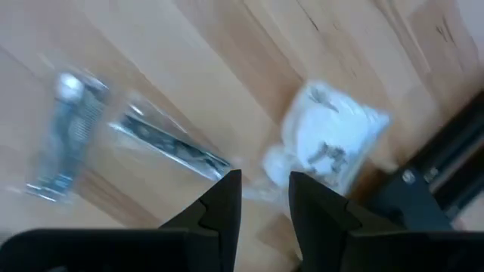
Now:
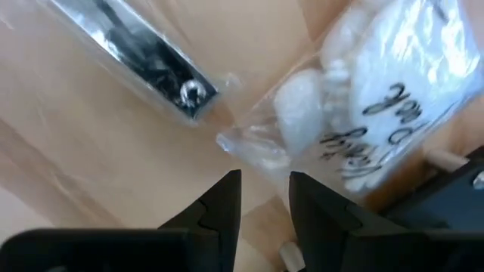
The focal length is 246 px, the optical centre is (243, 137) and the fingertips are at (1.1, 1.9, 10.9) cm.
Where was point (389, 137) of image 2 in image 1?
[332, 168]
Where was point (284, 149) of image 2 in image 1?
[277, 187]
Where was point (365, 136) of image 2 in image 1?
[317, 172]
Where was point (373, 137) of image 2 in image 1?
[323, 171]
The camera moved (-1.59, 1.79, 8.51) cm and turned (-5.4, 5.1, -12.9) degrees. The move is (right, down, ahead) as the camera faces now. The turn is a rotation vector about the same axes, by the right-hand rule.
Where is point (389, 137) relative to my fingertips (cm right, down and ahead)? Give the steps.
Match in image 1: (332, 168)
Lens distortion: small
Without the rotation = (332, 168) rotated by (5.4, -5.1, 12.9) degrees = (301, 160)
Parallax in x = 301 - 389 = -88 px
Pixels from centre = 301 - 243 = 58 px
Depth = (focal length · move right - pixels from centre · move ahead) / parallax = (246 · (-1.59) - 58 · 8.51) / (-88) = (-391.14 - 493.58) / (-88) = -884.72 / (-88) = 10.1 cm
Right of the camera = (x - centre x) · depth / focal length = (389 - 243) · 10.1 / 246 = 6.0 cm
Down from the camera = (y - centre y) · depth / focal length = (137 - 137) · 10.1 / 246 = 0.0 cm
Offset = (right, down, depth) - fingertips = (6.0, 0.0, 10.1) - (1.1, 1.9, 10.9) = (4.9, -1.9, -0.8) cm
Is that point where the fingertips would close? no
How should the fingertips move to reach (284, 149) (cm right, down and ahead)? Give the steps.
Match in image 1: (277, 187)
Lens distortion: small
Without the rotation = (277, 187) rotated by (5.4, -5.1, 12.9) degrees = (246, 167)
Parallax in x = 246 - 284 = -38 px
Pixels from centre = 246 - 243 = 3 px
Depth = (focal length · move right - pixels from centre · move ahead) / parallax = (246 · (-1.59) - 3 · 8.51) / (-38) = (-391.14 - 25.53) / (-38) = -416.67 / (-38) = 11.0 cm
Right of the camera = (x - centre x) · depth / focal length = (284 - 243) · 11.0 / 246 = 1.8 cm
Down from the camera = (y - centre y) · depth / focal length = (149 - 137) · 11.0 / 246 = 0.5 cm
Offset = (right, down, depth) - fingertips = (1.8, 0.5, 11.0) - (1.1, 1.9, 10.9) = (0.7, -1.4, 0.1) cm
Is that point where the fingertips would close? maybe
